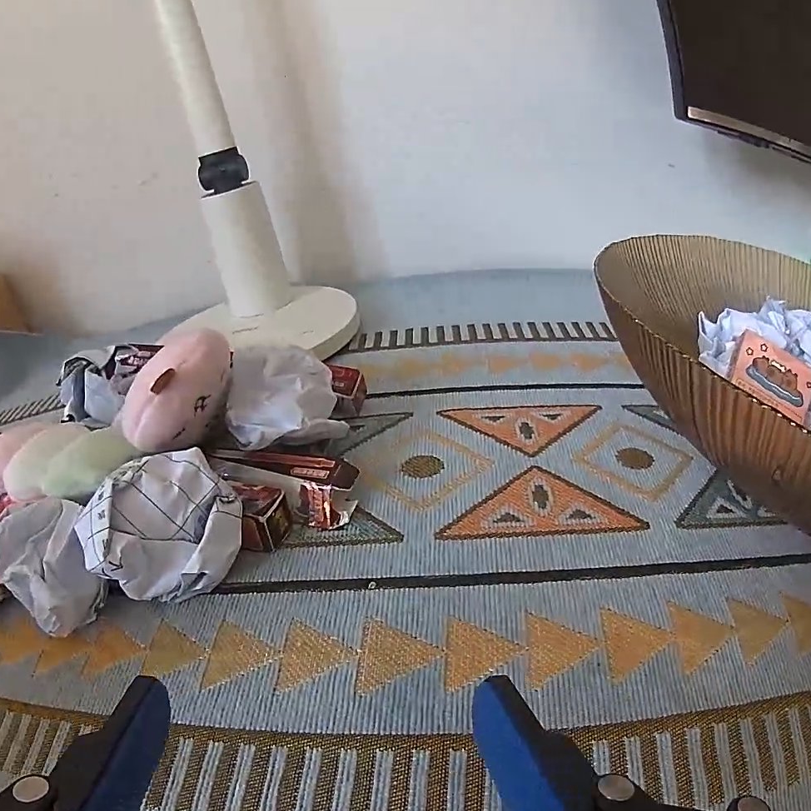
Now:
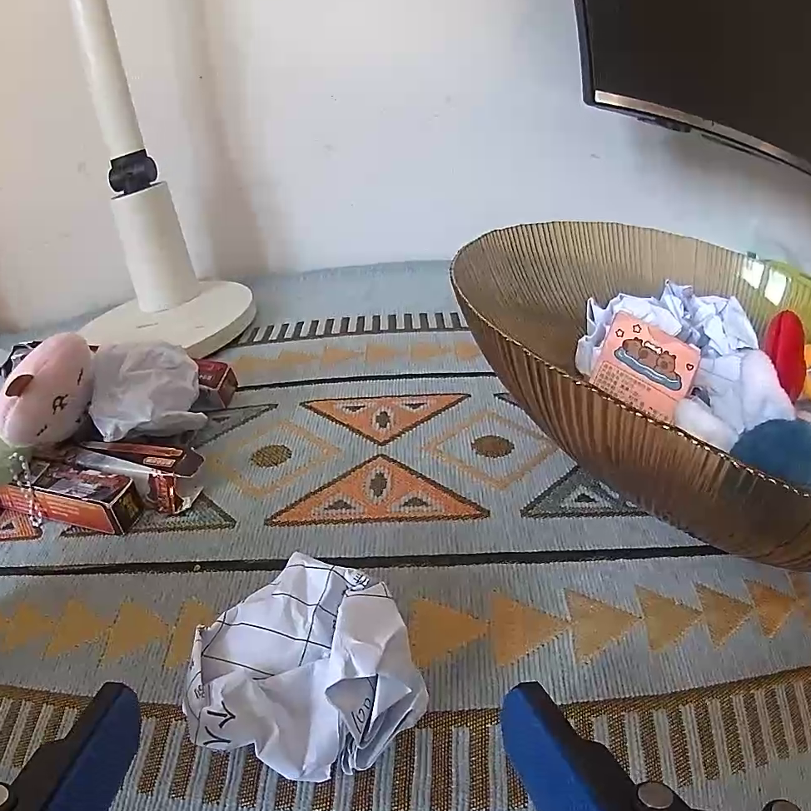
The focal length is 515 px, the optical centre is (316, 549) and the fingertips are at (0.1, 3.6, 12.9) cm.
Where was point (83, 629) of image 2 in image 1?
[246, 655]
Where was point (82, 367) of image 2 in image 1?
[224, 366]
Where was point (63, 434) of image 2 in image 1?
[192, 440]
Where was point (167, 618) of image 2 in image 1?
[348, 640]
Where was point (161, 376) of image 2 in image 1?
[305, 382]
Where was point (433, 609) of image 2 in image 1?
[622, 620]
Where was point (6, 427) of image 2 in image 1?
[138, 429]
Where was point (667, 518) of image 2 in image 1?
[804, 526]
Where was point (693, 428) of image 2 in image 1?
out of view
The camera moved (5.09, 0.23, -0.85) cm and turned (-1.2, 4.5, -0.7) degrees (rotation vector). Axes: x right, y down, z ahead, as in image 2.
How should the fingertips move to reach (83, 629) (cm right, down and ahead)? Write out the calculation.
In image 1: (246, 655)
Lens distortion: too large to triangulate
Depth ≈ 18.1 cm
Right of the camera ≈ -8.9 cm
Down from the camera ≈ 3.1 cm
From the fingertips = (right, down, depth) − fingertips = (-8.9, 3.1, 18.1) − (0.1, 3.6, 12.9) = (-9.0, -0.5, 5.2) cm
Would the fingertips close on that exact spot? no
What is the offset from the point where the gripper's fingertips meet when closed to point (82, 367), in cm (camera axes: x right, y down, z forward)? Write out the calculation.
In image 1: (224, 366)
Lens distortion: too large to triangulate
Depth ≈ 19.2 cm
Right of the camera ≈ -9.9 cm
Down from the camera ≈ -7.7 cm
From the fingertips = (right, down, depth) − fingertips = (-9.9, -7.7, 19.2) − (0.1, 3.6, 12.9) = (-10.0, -11.3, 6.3) cm
Would the fingertips close on that exact spot? no
